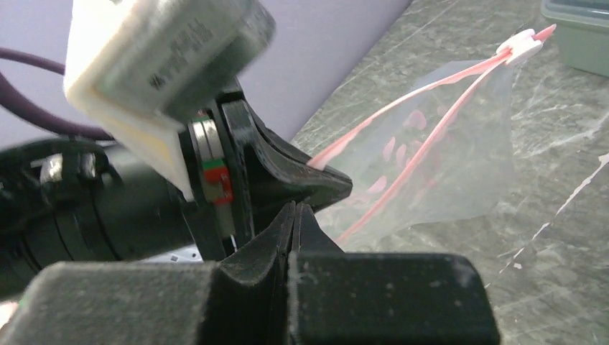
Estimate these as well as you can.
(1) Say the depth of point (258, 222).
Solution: approximately 6.6 in
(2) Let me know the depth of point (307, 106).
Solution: approximately 29.7 in
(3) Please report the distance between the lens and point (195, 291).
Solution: approximately 1.3 in
